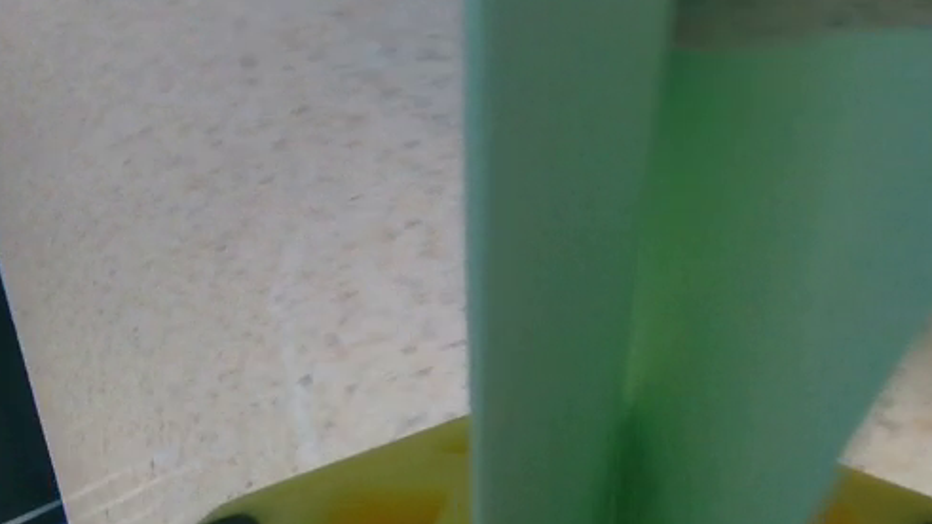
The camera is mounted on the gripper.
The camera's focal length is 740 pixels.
the paper at (830, 169) approach-axis distance ahead of gripper - 3.7 centimeters.
shift to point the fingers at the paper at (830, 169) - Right 3.8 centimeters, up 1.9 centimeters.
